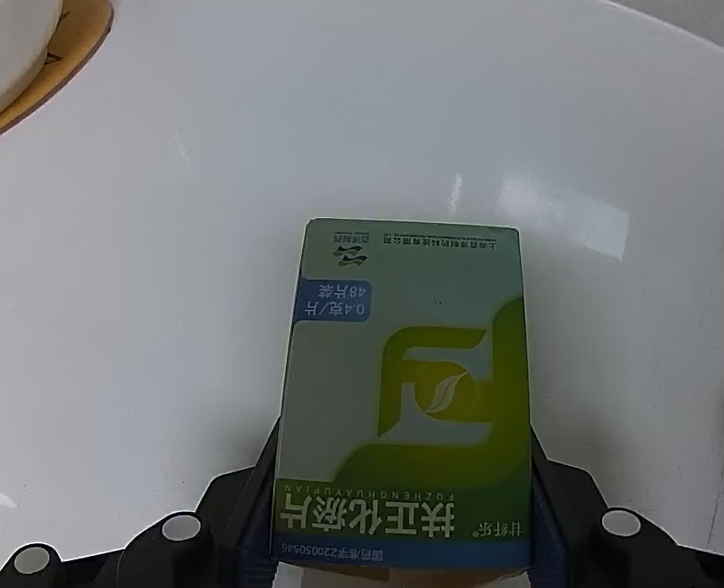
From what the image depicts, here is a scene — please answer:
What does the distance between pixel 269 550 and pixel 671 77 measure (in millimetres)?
334

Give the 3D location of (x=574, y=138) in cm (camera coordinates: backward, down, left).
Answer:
(-24.0, -7.9, -10.6)

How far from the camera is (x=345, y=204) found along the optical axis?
226mm

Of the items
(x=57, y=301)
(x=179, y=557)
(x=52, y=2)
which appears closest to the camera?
(x=179, y=557)

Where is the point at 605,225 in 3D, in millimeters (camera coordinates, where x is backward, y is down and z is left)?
(-215, -32, -109)

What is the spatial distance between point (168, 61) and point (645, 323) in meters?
0.301

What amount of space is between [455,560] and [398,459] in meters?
0.021

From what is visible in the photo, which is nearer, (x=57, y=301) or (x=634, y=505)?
(x=634, y=505)

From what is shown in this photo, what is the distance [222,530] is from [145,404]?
127 millimetres

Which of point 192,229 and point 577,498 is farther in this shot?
point 192,229

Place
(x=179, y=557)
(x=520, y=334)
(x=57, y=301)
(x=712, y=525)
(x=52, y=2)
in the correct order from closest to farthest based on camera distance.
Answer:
(x=179, y=557) < (x=520, y=334) < (x=712, y=525) < (x=57, y=301) < (x=52, y=2)

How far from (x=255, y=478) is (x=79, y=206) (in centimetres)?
20.9

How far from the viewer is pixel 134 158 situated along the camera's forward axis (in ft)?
0.817

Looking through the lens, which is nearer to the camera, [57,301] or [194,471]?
[194,471]

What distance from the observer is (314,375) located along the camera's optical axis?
98 mm

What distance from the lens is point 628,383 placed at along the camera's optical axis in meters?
0.181

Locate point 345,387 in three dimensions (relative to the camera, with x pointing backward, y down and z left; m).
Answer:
(-0.097, 0.017, 0.003)

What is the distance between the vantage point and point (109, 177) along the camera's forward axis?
244 millimetres

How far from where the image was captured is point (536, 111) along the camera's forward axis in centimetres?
25.0

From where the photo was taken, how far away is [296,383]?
0.319 feet

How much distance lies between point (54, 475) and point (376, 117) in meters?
0.221

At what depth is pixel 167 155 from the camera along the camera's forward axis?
0.813 ft

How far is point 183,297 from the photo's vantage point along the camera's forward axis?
0.686 ft
